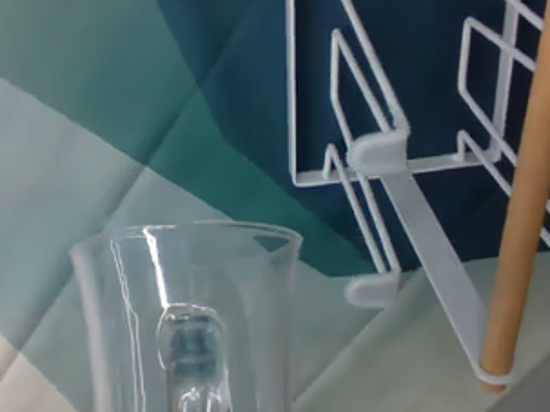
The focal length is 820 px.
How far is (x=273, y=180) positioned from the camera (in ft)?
1.747

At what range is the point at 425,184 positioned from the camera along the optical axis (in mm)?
553

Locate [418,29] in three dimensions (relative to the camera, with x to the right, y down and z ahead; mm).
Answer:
(83, -103, 488)

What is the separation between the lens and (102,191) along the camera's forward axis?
51.5cm

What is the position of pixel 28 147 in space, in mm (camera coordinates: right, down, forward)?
(-150, -35, 488)

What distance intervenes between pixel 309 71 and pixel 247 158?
6.9cm

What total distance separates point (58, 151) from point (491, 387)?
0.917 ft

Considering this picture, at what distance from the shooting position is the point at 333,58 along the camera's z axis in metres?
0.488

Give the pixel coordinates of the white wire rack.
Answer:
[391,164]

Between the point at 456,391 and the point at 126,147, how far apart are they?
355 millimetres

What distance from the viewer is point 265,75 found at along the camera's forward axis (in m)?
0.488

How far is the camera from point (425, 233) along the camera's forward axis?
0.480 metres

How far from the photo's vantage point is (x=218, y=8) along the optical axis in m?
0.459

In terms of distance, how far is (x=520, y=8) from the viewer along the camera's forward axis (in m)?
0.440

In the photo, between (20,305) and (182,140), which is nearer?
(182,140)

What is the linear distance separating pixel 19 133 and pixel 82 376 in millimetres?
211

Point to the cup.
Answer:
(186,294)

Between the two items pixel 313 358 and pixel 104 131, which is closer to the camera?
pixel 104 131

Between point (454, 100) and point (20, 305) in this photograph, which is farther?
point (20, 305)
